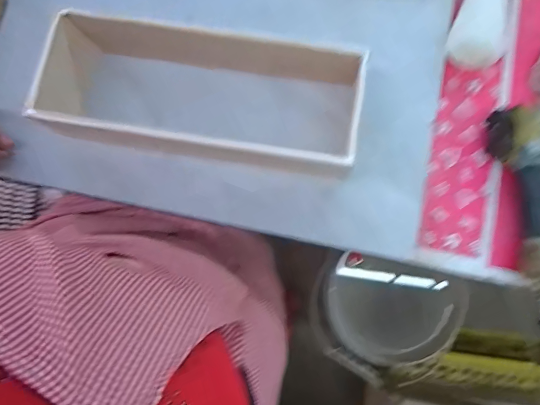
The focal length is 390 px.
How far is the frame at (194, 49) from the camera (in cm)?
44.0
